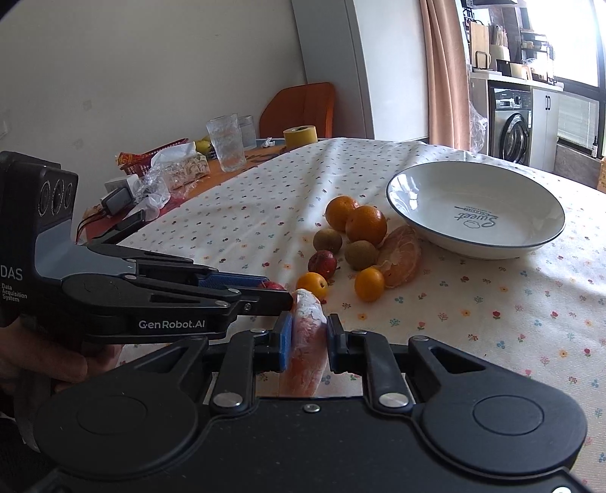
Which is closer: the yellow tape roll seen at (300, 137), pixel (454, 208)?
pixel (454, 208)
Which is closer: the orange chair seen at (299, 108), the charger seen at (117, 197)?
charger
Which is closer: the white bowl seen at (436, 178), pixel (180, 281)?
pixel (180, 281)
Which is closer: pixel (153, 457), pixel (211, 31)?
pixel (153, 457)
